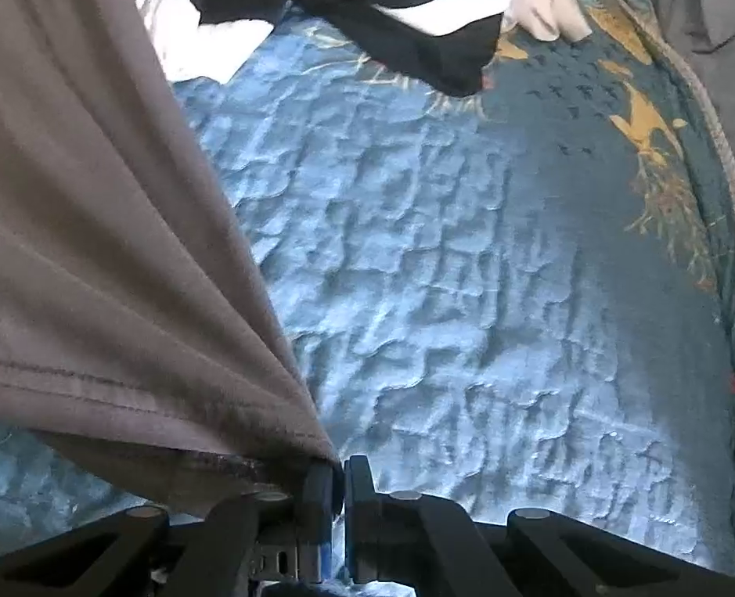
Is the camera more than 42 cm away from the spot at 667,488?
no

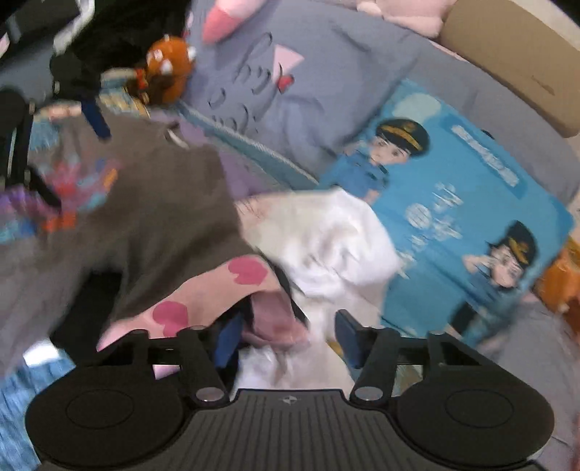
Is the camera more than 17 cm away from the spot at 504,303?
yes

